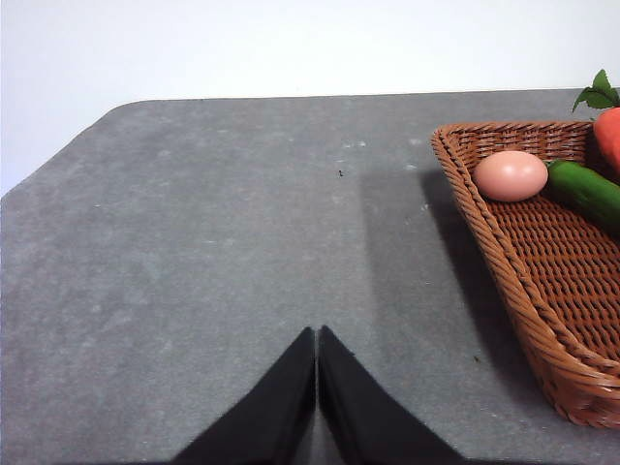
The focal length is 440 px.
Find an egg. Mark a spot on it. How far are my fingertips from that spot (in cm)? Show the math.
Where the fingertips would meet: pixel (320, 338), depth ~ 12.3 cm
Egg: pixel (511, 174), depth ~ 36.4 cm
Forward = object depth - fingertip depth = 36.4 - 12.3 = 24.1 cm
Right of the fingertips ~ 15.9 cm
Down from the fingertips ~ -7.8 cm
Total distance = sqrt(forward**2 + right**2 + down**2) = sqrt(24.1**2 + 15.9**2 + (-7.8)**2) = 29.9 cm
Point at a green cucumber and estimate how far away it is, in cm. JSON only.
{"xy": [577, 186], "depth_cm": 35.6}
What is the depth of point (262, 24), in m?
0.647
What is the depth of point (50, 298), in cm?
31.4
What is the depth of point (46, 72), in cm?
68.7
